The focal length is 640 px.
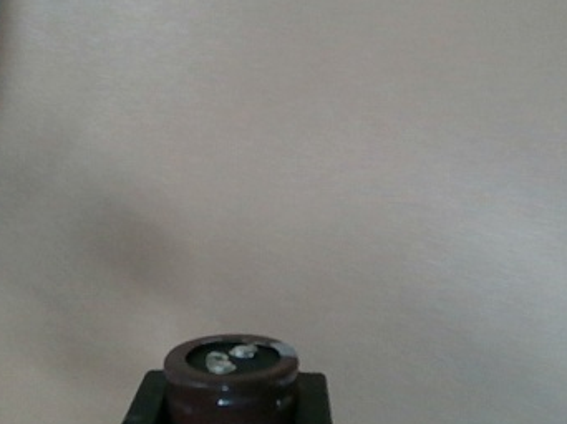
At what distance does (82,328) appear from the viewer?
226 millimetres

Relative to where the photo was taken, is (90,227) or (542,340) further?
(542,340)

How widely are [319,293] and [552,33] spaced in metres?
0.125

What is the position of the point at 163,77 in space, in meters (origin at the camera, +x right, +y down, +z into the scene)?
(-0.040, -0.045, 0.213)

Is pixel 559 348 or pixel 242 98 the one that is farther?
pixel 559 348

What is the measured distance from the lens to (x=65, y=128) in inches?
8.38

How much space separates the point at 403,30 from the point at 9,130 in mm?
138

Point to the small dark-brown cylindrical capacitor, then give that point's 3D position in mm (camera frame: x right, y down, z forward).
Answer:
[229,421], at (-11, 42, 131)

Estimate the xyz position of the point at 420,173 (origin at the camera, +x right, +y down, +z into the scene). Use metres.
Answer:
(0.049, -0.014, 0.230)

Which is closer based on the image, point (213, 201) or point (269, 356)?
point (269, 356)

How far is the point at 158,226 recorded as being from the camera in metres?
0.222

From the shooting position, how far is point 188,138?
0.716 ft

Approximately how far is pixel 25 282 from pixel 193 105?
84 millimetres

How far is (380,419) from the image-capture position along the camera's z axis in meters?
0.246

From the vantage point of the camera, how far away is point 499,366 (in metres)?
0.247

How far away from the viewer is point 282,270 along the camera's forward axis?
231 millimetres

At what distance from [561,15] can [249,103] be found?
0.377 feet

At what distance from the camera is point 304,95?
220 mm
